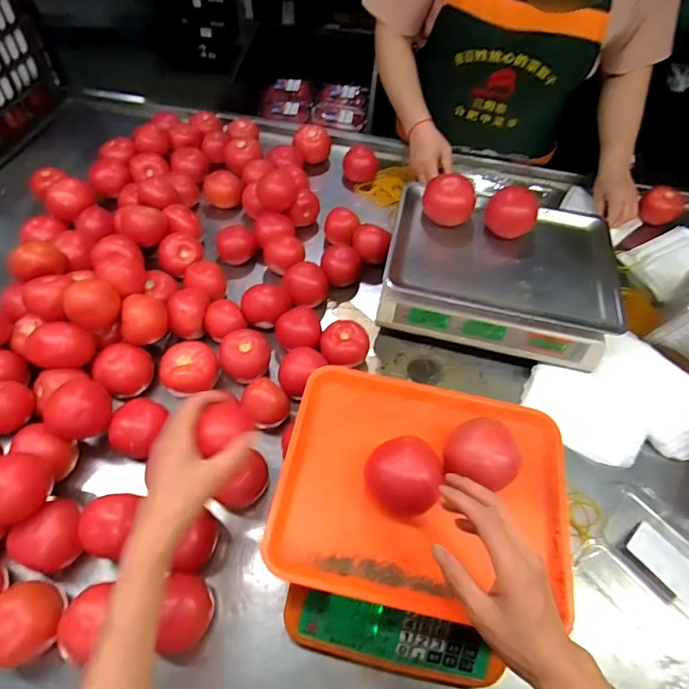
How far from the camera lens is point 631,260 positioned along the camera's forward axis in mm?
862

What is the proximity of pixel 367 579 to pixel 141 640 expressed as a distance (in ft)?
0.640

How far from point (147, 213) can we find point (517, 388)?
25.29 inches

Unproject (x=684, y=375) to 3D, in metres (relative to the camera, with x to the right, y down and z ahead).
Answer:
(0.498, 0.046, 0.648)

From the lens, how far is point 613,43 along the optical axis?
2.800 ft

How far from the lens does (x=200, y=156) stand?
0.903 m

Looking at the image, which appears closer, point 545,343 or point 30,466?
point 30,466

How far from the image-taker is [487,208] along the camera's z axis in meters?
0.708

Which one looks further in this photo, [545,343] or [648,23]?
[648,23]

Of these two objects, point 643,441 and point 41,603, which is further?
point 643,441

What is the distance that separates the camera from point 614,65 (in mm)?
879

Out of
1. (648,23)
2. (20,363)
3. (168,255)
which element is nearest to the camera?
(20,363)

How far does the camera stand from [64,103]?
1.028 metres

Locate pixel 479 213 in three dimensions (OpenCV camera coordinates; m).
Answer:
(0.222, -0.215, 0.728)

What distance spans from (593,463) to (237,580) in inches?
19.58

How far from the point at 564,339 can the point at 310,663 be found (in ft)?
1.718

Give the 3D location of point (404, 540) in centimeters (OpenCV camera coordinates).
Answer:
(5.9, 19.2, 43.5)

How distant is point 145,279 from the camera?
0.656 meters

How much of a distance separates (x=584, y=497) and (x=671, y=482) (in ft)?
0.403

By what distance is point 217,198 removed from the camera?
2.801 ft

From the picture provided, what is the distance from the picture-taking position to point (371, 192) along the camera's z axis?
927mm

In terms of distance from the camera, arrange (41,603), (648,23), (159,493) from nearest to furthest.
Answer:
1. (159,493)
2. (41,603)
3. (648,23)

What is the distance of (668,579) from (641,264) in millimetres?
560
